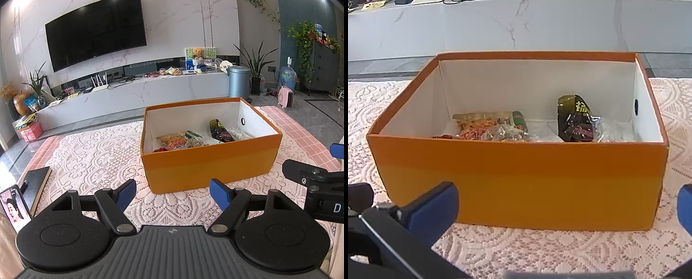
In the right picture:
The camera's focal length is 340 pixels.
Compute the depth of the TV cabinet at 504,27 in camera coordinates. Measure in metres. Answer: ~1.76 metres
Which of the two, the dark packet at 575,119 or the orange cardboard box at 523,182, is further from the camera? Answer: The dark packet
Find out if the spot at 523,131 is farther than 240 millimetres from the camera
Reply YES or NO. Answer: YES
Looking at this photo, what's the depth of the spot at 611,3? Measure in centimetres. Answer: ~160 centimetres
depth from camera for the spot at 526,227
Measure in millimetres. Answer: ~364 millimetres
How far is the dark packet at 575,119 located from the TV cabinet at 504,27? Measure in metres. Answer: ~1.42 metres
